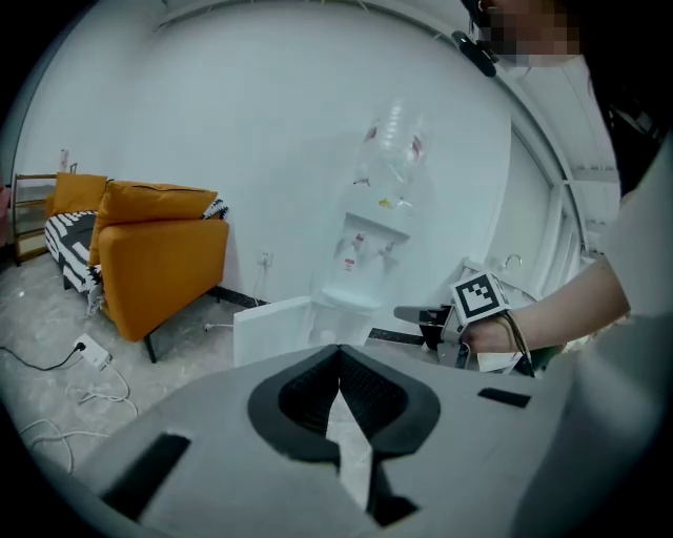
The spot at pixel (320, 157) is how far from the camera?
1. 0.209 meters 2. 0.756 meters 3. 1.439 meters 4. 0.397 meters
2.
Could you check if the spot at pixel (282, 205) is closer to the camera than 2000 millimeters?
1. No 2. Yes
2.
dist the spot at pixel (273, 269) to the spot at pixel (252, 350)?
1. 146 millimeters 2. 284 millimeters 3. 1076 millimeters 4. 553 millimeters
4.
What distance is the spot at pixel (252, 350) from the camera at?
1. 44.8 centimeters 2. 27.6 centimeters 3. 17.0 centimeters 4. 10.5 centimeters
1.
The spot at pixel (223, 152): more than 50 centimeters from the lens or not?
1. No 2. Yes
2.
